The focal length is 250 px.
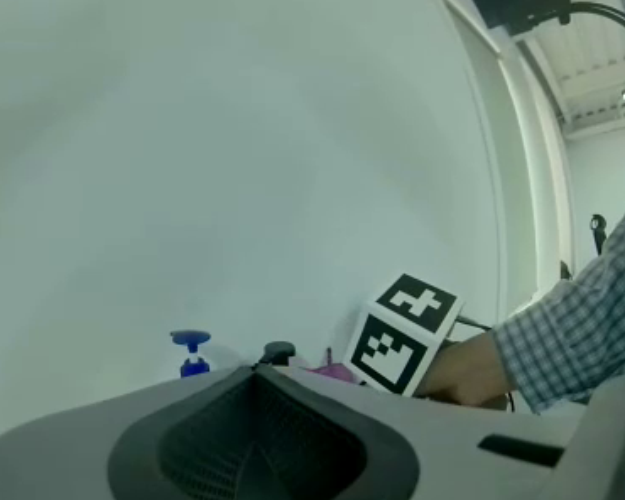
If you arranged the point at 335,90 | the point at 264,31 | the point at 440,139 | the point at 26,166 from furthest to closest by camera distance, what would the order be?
the point at 440,139
the point at 335,90
the point at 264,31
the point at 26,166

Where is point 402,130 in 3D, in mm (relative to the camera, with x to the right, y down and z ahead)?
(189, -233, 491)

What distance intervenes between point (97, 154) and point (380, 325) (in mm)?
327

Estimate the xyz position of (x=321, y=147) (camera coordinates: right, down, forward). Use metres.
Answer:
(0.018, -0.153, 0.374)

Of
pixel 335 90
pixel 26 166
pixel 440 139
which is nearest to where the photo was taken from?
pixel 26 166

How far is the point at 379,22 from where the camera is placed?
1.618 feet

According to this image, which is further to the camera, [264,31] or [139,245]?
[264,31]

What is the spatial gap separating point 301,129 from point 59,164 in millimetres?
321

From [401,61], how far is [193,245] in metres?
0.61

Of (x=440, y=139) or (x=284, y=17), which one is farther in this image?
(x=440, y=139)

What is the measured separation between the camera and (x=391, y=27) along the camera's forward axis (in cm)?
51.9

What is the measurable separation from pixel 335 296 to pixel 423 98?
1.667 ft

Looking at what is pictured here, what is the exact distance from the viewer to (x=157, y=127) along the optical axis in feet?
0.79

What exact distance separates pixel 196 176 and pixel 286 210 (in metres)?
0.12

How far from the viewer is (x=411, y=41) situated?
0.56 m

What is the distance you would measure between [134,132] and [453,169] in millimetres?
670

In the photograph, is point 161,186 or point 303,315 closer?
point 161,186

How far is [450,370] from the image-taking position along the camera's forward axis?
199mm

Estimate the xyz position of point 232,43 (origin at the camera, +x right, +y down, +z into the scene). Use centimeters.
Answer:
(-10.0, -30.4, 29.4)

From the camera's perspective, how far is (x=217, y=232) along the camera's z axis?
0.28 metres

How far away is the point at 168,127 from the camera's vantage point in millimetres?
248

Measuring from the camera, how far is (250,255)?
0.31 metres

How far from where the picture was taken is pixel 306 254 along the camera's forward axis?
1.168ft
